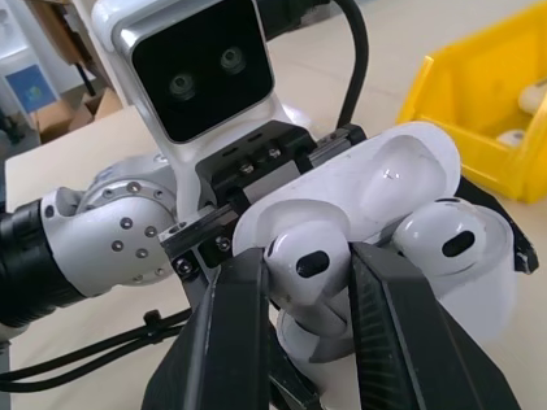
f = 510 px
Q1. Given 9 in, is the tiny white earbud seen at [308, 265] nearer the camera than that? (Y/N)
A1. Y

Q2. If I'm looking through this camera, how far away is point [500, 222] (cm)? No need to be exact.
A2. about 12 cm

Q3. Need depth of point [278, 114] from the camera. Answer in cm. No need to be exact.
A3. about 19 cm

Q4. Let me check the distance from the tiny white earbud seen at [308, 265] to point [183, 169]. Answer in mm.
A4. about 96 mm

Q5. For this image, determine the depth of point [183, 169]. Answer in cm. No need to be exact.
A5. about 18 cm

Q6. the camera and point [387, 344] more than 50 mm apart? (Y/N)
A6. Y

